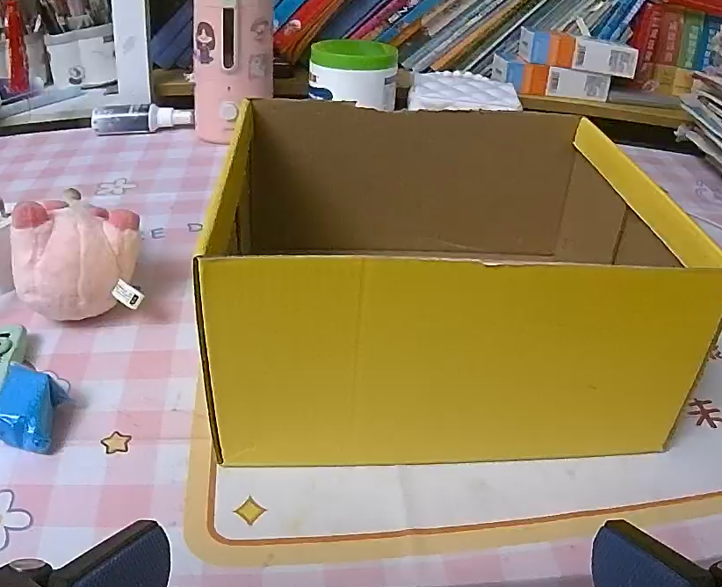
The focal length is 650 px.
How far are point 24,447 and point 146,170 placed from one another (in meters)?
0.367

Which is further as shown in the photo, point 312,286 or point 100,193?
point 100,193

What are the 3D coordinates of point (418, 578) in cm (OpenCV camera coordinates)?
(2.4, 12.1, 26.1)

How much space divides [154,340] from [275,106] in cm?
16.8

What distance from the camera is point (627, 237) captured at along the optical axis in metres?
0.373

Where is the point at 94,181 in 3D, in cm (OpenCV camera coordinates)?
(-25.3, -11.1, 58.7)

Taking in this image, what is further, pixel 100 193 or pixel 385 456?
pixel 100 193

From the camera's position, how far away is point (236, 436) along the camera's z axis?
0.959 ft

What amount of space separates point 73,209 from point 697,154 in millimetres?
759

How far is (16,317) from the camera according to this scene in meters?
0.401

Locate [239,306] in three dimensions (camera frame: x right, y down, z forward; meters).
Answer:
(-0.047, 0.004, 0.252)

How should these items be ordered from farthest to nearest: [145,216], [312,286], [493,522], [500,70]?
[500,70] > [145,216] > [493,522] > [312,286]

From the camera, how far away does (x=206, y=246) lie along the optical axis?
25.2cm

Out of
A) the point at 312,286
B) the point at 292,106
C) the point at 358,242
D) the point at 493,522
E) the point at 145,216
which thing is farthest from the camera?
the point at 145,216

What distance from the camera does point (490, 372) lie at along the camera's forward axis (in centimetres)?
27.4

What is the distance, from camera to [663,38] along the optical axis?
80.7cm

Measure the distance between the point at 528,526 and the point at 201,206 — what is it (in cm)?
38.0

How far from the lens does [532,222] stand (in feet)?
1.537

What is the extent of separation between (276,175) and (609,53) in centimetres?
53.1

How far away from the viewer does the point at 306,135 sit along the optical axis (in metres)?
0.429

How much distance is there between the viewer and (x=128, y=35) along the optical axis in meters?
0.668

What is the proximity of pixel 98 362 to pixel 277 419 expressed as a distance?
14.6 centimetres
